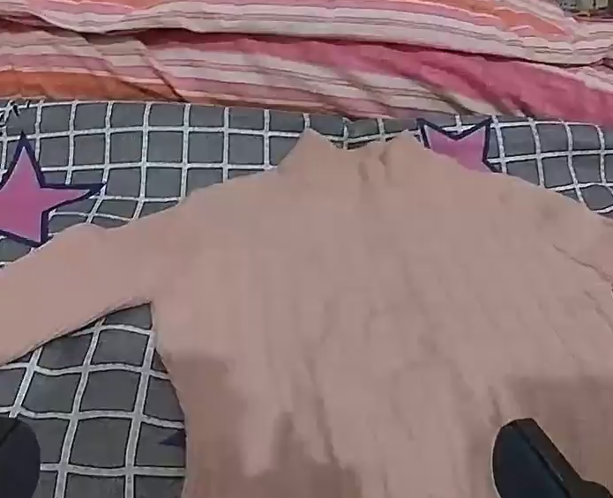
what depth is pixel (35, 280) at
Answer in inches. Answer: 15.5 in from the camera.
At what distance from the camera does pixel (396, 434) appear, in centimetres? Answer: 29.7 cm from the camera.
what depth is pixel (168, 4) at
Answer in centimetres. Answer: About 53.6 cm from the camera.
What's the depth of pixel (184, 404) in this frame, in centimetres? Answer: Close to 31.6 cm.
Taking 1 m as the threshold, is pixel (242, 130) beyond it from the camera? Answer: No
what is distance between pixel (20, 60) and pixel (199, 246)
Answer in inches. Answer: The distance is about 14.0 in.
